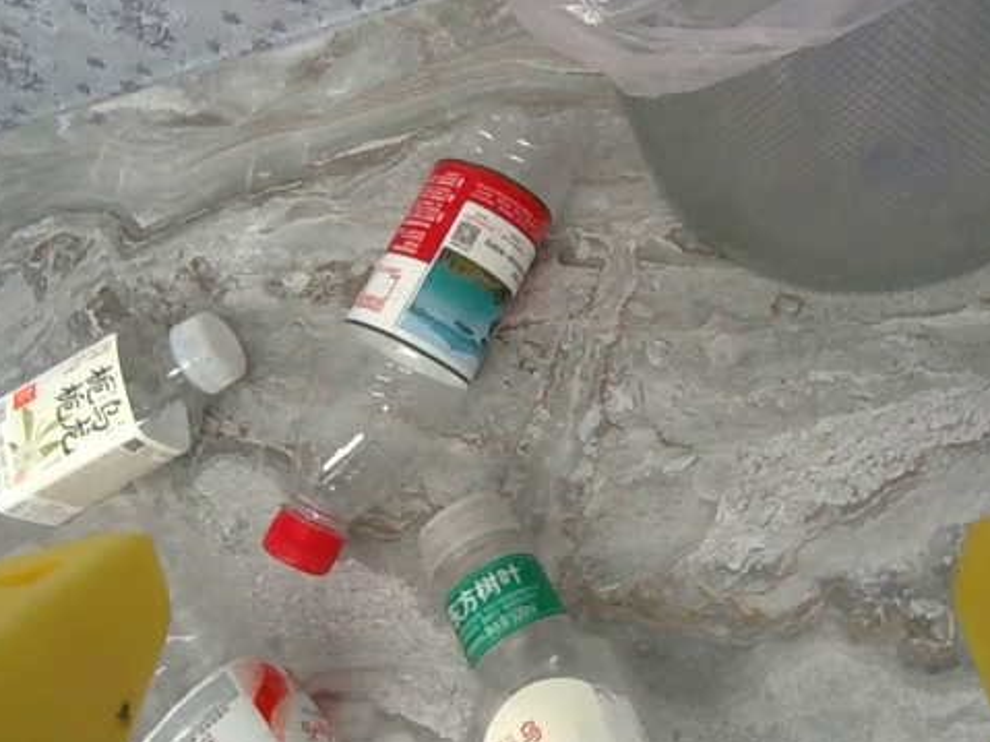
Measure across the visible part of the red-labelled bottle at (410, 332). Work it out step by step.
Actual size ≈ 6.2 cm
Endpoints: (354, 304), (478, 367)
Apparent size = √((478 - 354)² + (367 - 304)²) = 139 px
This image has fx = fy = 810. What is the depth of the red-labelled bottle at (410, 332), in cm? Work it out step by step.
Depth = focal length × actual size / apparent size = 810 × 6.2 / 139 = 36.1 cm
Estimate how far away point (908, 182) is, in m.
0.267
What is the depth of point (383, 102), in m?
0.502
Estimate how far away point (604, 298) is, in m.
0.393
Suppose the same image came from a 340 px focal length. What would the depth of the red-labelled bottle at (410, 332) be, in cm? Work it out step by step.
Depth = focal length × actual size / apparent size = 340 × 6.2 / 139 = 15.2 cm
